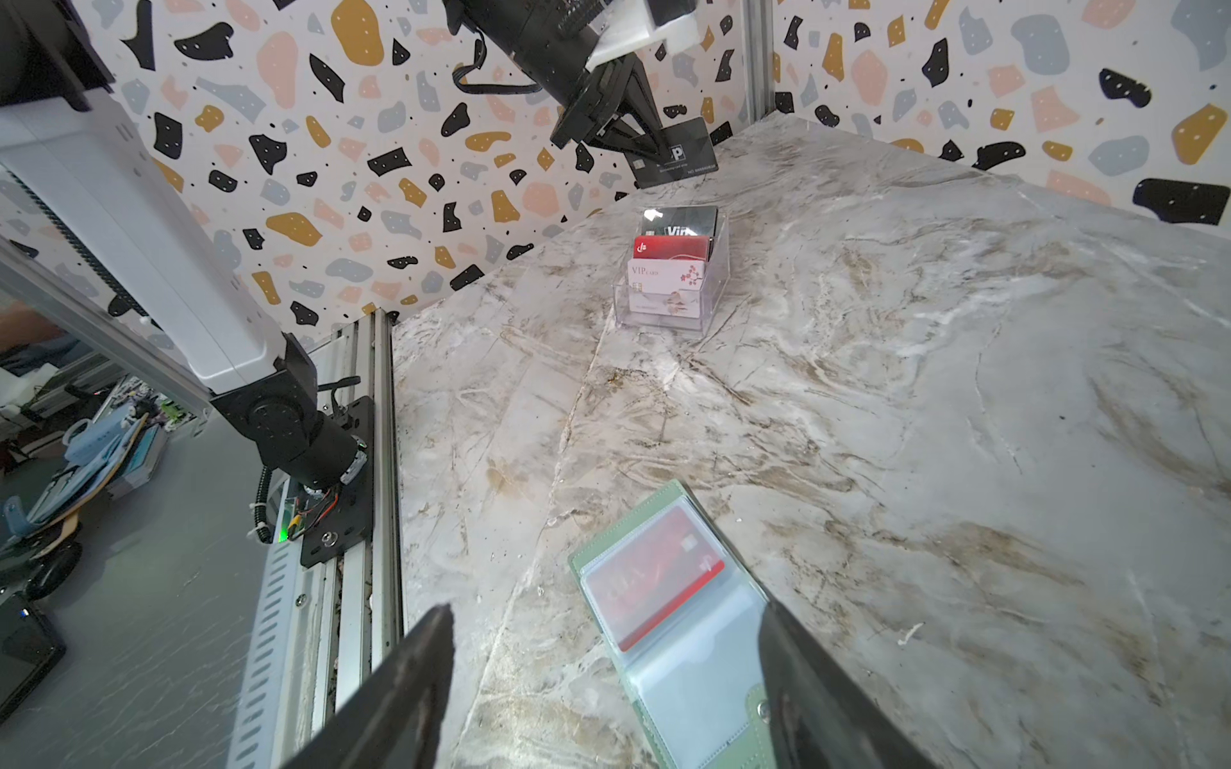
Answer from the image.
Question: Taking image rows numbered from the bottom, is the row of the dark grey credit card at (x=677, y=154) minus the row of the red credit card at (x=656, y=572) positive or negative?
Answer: positive

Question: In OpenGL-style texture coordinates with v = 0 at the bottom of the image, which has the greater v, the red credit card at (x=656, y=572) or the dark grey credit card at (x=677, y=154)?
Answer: the dark grey credit card

